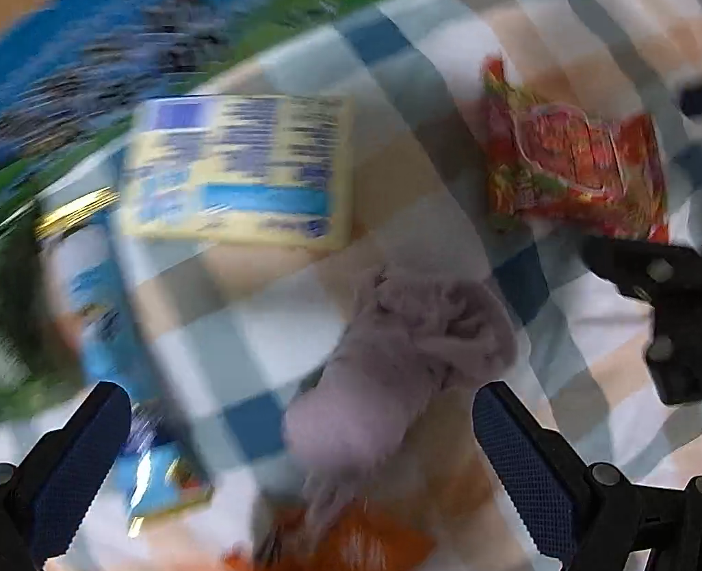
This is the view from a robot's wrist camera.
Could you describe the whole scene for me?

A checked cloth in white, blue, grey and peach is spread out with a crumpled lilac fabric item in the middle. Around it are a pale yellow box with blue printing, a shiny red packet, a long blue packet with gold ends and something bright orange. Black gripper parts show at the edges, and the picture is somewhat blurred.

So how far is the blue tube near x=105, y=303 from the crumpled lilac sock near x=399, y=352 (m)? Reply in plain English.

Roughly 0.148 meters.

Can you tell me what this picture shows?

A gripper is over a checked cloth that holds a crumpled lilac fabric item, a pale yellow and blue box, and several colourful packets.

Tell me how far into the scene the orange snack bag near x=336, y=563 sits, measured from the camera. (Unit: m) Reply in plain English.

It's roughly 0.163 meters from the lens.

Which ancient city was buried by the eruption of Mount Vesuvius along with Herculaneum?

Pompeii

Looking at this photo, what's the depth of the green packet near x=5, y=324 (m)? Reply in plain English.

Approximately 0.162 meters.

